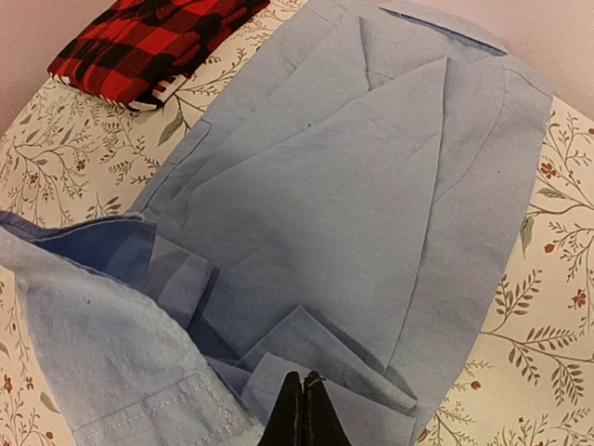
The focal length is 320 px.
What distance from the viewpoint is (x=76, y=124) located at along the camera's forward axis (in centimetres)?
30.4

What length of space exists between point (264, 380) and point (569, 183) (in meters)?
0.273

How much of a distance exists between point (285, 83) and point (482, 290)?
21.4 cm

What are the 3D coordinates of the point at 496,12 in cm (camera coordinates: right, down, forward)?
(19.1, -20.2, 21.9)

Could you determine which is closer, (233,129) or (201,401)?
(201,401)

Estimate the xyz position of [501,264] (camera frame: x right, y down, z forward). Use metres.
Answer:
(0.136, 0.029, 0.181)

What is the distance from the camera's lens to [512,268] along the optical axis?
0.184m

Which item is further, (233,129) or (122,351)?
(233,129)

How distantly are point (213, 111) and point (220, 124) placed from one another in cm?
2.0

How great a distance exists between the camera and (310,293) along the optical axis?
0.597 ft

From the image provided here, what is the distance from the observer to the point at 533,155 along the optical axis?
0.650 feet

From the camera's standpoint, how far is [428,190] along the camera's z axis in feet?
0.634

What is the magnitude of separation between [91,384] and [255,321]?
102 millimetres

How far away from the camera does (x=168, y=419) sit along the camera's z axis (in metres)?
0.108

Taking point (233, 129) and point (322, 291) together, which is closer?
point (322, 291)

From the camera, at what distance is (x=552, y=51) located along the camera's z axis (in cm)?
20.6

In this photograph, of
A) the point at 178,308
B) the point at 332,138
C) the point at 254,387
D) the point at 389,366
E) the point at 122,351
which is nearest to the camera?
the point at 122,351

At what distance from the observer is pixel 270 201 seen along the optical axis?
0.212 m

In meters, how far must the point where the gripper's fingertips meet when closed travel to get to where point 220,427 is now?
0.051

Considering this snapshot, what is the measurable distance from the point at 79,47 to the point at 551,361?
60.1cm

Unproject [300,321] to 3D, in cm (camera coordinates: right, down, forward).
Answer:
(0.1, 5.6, 17.3)

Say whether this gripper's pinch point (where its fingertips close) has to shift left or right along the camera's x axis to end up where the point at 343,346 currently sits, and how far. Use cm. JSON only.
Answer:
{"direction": "right", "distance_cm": 2.4}

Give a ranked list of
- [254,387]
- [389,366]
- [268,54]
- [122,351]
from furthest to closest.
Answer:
[268,54] → [389,366] → [254,387] → [122,351]

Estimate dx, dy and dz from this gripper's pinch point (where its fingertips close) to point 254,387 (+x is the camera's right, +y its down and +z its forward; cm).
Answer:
(-2.3, 3.0, 4.9)

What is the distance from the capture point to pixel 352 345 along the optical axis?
0.169 m

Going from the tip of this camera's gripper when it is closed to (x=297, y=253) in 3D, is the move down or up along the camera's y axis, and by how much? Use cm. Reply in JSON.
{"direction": "up", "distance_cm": 3.3}

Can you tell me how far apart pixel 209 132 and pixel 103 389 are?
0.679 feet
